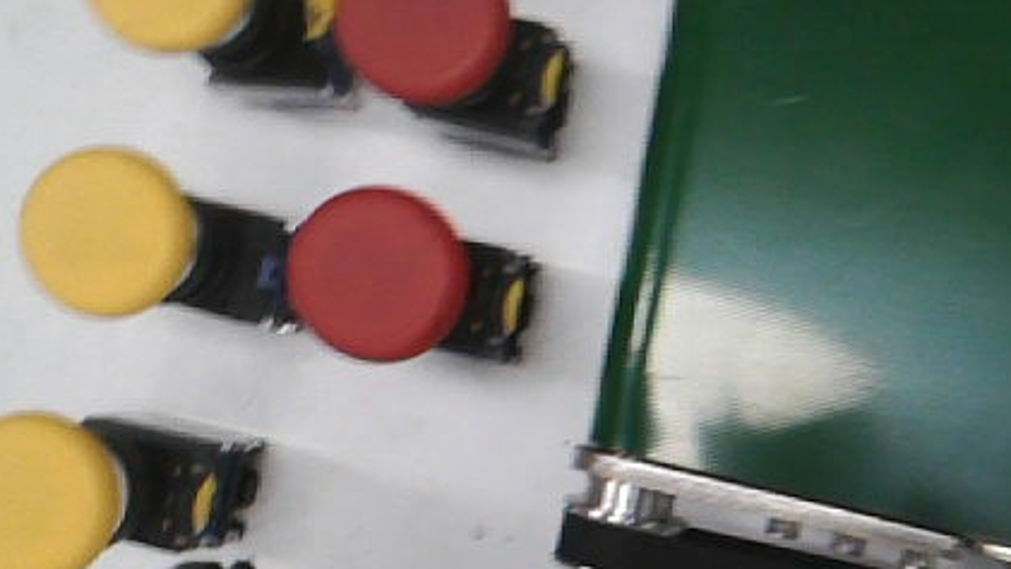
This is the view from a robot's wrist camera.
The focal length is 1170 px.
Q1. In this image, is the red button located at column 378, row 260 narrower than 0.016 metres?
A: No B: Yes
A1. A: No

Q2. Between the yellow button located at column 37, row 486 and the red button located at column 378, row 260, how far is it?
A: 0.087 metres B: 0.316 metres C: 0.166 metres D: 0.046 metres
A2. A: 0.087 metres

